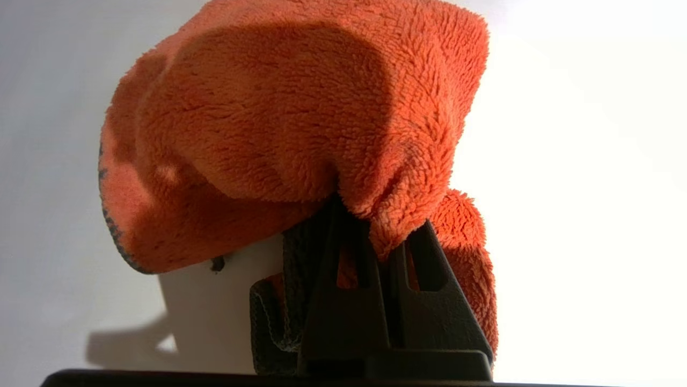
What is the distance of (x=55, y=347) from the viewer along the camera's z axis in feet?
0.566
